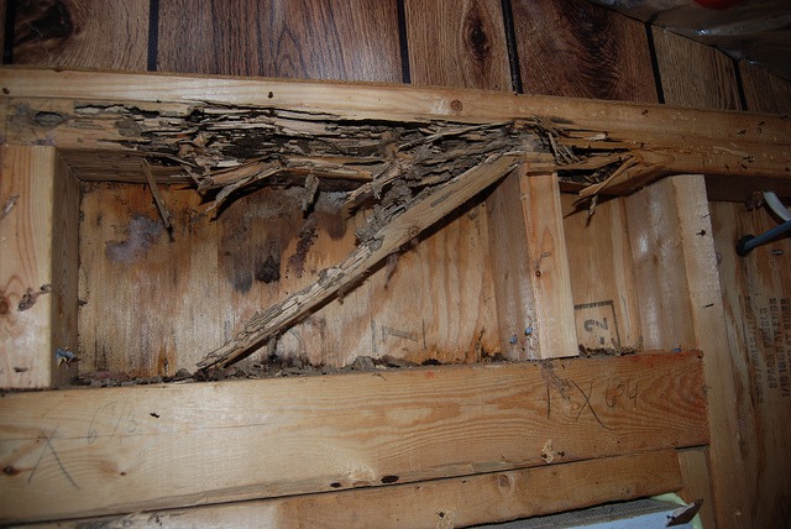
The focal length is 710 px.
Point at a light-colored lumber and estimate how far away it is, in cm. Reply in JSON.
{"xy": [366, 256], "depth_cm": 61.9}
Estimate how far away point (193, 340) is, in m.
0.64
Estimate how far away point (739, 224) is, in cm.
78.9
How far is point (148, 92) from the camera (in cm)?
56.9
